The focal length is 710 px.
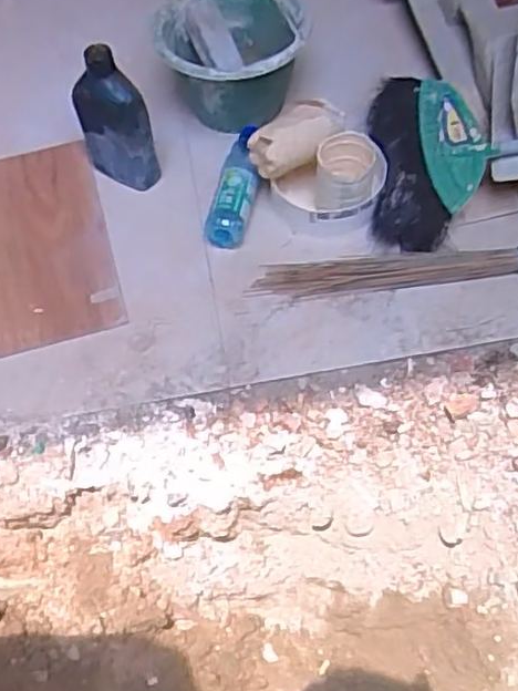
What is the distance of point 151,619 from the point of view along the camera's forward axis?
0.860 meters

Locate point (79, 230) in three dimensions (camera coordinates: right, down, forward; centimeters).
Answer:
(-27.3, -17.3, 108.1)

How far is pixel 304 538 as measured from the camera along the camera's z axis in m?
0.887

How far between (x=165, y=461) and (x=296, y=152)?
0.470 m

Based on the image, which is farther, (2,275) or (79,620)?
(2,275)

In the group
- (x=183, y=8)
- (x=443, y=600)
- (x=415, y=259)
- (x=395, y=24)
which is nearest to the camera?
(x=443, y=600)

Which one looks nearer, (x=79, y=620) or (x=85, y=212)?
(x=79, y=620)

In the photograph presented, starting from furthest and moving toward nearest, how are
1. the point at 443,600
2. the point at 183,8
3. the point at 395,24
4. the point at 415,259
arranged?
the point at 395,24
the point at 183,8
the point at 415,259
the point at 443,600

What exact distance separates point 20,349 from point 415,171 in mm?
612

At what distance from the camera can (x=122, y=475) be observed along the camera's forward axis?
0.895 m

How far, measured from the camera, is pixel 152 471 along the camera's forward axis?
2.922 feet

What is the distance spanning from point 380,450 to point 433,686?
0.952ft

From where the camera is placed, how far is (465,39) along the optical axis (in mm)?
1159

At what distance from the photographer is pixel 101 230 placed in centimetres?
107.6

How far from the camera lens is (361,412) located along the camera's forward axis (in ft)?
3.048

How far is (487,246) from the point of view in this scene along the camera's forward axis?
3.321ft

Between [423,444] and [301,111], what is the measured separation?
498 millimetres

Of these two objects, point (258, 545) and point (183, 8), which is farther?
point (183, 8)

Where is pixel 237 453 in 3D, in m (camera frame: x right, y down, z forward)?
(-0.028, 0.139, 0.904)

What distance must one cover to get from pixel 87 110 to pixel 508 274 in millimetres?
650

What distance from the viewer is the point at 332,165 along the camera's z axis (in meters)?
1.024

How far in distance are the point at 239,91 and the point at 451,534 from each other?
2.301ft

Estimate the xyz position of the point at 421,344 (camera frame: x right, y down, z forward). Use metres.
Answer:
(0.221, 0.000, 0.971)
